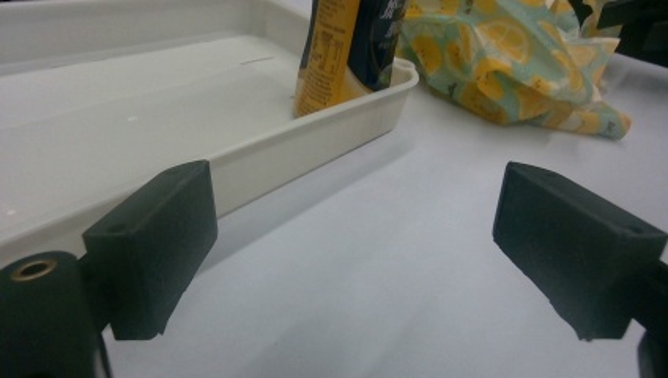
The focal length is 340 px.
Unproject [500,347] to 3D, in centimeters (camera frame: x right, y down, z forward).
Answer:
(6.6, 6.3, 13.5)

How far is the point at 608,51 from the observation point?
0.293 meters

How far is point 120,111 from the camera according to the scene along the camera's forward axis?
21.2 centimetres

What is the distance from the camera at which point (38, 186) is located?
0.524ft

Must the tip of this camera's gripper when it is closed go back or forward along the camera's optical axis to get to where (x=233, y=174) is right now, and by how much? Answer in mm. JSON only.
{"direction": "forward", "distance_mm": 42}

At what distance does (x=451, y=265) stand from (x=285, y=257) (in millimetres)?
78

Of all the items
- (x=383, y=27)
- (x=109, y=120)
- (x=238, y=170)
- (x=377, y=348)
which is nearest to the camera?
(x=377, y=348)

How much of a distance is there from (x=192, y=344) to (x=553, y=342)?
0.464 ft

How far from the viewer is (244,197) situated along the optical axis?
0.164 metres

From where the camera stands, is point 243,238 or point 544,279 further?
point 243,238

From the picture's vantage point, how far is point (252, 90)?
0.254 m

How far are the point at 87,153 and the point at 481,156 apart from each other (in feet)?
0.788

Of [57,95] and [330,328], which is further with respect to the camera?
[57,95]

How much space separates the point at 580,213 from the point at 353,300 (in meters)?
0.092

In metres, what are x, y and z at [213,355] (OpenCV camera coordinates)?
(-0.042, 0.057, 0.117)

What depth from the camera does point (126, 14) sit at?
258 mm

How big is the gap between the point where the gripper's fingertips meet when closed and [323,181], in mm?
86

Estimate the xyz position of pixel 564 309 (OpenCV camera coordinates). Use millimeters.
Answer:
(51, 27, 75)

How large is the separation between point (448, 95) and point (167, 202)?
0.278 meters

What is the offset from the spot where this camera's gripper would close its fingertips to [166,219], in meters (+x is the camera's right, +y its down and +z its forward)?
(-0.041, 0.011, -0.034)

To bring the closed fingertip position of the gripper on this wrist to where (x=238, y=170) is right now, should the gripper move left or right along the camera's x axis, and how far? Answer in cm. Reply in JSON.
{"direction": "left", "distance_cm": 4.7}

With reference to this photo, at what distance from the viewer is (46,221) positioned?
104 millimetres

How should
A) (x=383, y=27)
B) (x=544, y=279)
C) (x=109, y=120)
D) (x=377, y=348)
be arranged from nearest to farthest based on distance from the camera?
(x=544, y=279) → (x=377, y=348) → (x=383, y=27) → (x=109, y=120)

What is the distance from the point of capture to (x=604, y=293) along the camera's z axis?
0.067 m

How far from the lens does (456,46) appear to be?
0.255 m

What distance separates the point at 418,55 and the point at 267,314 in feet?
0.811

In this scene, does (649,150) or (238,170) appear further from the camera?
(649,150)
